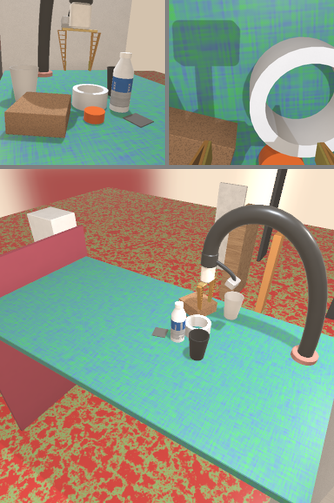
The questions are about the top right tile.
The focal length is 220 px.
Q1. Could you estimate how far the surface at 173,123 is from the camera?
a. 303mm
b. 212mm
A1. b. 212mm

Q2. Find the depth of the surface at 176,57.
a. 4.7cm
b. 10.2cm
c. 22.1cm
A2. c. 22.1cm

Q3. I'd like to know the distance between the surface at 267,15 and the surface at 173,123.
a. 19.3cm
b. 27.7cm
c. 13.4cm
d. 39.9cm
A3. c. 13.4cm

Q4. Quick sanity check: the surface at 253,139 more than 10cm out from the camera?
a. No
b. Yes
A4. b. Yes

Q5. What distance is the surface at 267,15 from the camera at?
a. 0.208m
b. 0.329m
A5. a. 0.208m

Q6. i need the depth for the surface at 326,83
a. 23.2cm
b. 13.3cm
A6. a. 23.2cm

